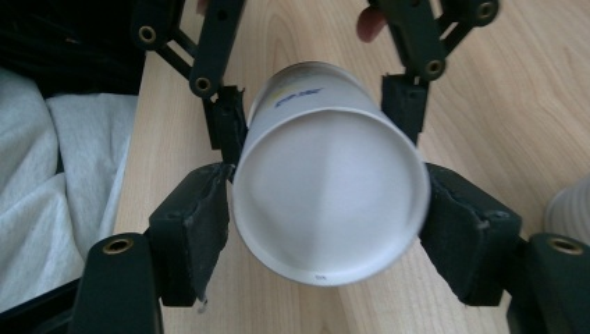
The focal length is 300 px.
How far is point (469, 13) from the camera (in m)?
0.100
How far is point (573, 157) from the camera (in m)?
0.191
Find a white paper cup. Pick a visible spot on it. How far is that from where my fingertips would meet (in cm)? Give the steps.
Where the fingertips would meet: at (317, 189), depth: about 11.2 cm
White paper cup: at (330, 191), depth: about 7.5 cm
Forward = object depth - fingertip depth = 7.5 - 11.2 = -3.7 cm
Right of the fingertips: about 0.0 cm
Down from the fingertips: about -0.2 cm
Straight-line distance = sqrt(forward^2 + right^2 + down^2) = sqrt((-3.7)^2 + 0.0^2 + (-0.2)^2) = 3.7 cm
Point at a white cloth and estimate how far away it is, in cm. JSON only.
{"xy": [57, 208], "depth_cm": 20.1}
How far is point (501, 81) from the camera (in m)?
0.227
